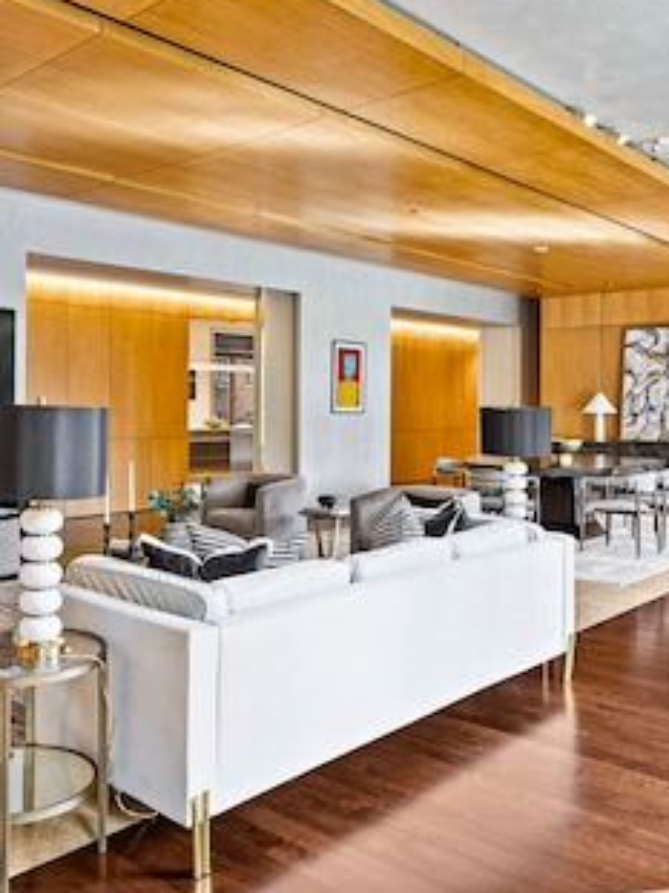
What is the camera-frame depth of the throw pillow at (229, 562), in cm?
310.4
